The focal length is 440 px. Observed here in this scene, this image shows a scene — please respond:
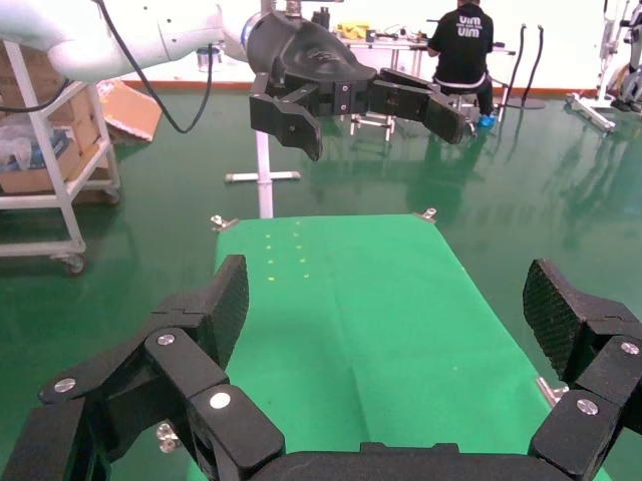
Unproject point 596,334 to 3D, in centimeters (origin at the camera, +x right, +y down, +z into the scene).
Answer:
(6.8, 2.3, 10.1)

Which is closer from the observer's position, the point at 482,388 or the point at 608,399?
the point at 608,399

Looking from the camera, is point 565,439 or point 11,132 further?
point 11,132

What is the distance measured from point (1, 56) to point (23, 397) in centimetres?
120.0

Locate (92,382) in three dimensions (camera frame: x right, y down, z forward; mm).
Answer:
(-47, 29, 94)

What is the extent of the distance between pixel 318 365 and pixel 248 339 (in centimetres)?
17.2

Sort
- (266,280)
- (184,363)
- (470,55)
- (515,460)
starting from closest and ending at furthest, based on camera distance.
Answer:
1. (515,460)
2. (184,363)
3. (266,280)
4. (470,55)

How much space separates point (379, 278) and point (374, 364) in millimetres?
284

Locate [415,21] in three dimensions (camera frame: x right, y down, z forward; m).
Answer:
(0.813, -1.871, 3.675)

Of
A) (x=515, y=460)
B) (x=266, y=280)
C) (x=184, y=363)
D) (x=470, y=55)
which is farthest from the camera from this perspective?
(x=470, y=55)

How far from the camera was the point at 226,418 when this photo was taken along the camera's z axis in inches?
3.16

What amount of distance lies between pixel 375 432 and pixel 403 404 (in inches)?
2.99

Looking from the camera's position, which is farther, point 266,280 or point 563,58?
point 563,58

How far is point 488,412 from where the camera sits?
2.419ft

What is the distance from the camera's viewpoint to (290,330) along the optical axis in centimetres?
96.2

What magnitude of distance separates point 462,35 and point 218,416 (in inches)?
126.51

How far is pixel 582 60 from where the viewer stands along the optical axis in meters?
3.943

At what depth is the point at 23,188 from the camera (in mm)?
1935

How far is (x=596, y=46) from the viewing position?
12.760 feet

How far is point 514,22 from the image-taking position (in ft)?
12.298

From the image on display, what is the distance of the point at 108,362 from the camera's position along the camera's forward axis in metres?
0.100

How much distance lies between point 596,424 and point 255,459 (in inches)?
2.33

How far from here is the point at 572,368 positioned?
11.4 cm
